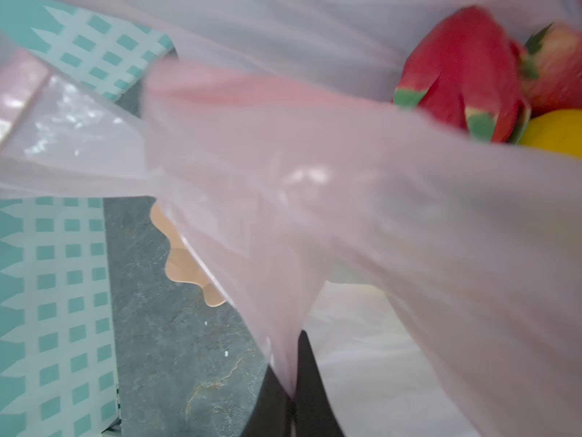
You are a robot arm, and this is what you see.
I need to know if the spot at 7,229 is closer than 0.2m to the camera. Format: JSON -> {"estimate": false}
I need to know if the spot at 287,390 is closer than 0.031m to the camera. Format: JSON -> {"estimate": false}
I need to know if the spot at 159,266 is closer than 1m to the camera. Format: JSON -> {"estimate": true}
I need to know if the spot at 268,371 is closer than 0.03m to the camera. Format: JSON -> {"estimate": false}
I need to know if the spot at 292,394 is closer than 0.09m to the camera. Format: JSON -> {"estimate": true}
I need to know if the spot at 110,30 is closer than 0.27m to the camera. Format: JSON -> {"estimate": false}
